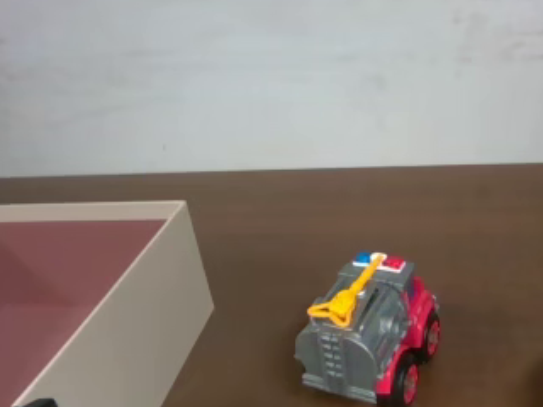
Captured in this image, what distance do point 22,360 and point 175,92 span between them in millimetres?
353

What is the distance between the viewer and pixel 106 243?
428 mm

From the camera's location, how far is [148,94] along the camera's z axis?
66.7 cm

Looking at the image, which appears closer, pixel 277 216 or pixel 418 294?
pixel 418 294

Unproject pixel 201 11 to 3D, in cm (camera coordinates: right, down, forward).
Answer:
(-7.3, -20.4, 60.5)

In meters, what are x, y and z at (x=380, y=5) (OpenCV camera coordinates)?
(0.111, -0.199, 0.554)

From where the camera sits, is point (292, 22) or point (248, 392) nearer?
point (248, 392)

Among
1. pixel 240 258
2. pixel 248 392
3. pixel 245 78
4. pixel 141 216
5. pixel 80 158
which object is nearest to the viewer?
pixel 248 392

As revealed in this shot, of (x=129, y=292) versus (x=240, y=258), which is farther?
(x=240, y=258)

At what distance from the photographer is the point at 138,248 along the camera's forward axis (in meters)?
0.423

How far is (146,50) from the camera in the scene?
25.27 inches

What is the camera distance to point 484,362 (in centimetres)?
32.6

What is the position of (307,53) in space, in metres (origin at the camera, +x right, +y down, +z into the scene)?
(0.040, -0.160, 0.594)

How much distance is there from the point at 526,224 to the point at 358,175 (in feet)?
0.665

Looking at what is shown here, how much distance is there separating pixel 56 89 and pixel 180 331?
1.437 ft

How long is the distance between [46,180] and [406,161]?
45.8cm

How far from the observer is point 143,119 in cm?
68.4

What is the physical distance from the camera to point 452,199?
529 mm

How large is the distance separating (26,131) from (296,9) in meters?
0.387

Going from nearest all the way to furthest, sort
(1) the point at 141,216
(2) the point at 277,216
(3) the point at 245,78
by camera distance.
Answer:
(1) the point at 141,216
(2) the point at 277,216
(3) the point at 245,78

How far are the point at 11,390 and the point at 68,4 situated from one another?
0.437 metres

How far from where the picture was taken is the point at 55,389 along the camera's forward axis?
9.97 inches

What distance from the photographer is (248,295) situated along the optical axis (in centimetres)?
43.3
